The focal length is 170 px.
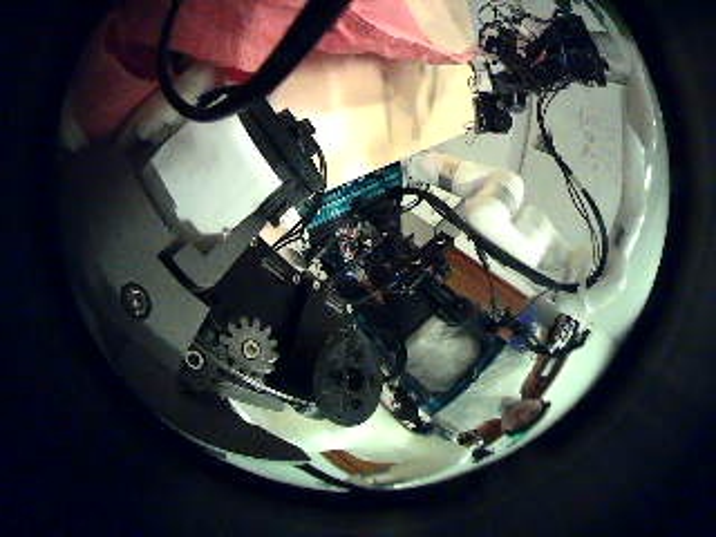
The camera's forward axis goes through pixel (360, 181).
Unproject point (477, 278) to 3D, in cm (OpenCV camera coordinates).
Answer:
(97.2, 80.8, 109.8)

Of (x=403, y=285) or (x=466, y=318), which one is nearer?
(x=403, y=285)

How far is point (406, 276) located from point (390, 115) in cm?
32.6

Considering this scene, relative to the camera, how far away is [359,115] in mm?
329

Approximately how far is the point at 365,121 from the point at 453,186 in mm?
262

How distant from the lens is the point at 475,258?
4.033ft

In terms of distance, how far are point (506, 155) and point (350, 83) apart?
44.82 inches

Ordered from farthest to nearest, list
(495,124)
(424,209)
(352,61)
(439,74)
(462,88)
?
(424,209) > (462,88) > (439,74) > (352,61) > (495,124)

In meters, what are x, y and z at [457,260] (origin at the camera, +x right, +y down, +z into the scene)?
(0.874, 0.716, 1.309)

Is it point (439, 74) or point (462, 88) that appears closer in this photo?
point (439, 74)

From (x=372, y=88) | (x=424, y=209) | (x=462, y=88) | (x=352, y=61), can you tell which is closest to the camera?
(x=352, y=61)

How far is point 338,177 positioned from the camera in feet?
1.168

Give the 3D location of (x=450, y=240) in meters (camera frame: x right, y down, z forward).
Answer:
(0.163, 0.107, 0.274)

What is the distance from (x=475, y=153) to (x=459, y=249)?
0.892 m

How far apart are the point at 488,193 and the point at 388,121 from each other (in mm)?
263

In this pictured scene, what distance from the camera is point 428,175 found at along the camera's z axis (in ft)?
1.466

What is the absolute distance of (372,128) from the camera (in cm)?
35.6

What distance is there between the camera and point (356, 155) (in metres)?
0.360

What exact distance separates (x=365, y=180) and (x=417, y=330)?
582mm

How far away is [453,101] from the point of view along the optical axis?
0.470m

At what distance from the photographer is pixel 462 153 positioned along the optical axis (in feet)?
3.828

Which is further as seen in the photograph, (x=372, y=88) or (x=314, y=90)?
(x=372, y=88)

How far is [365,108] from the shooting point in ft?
1.086
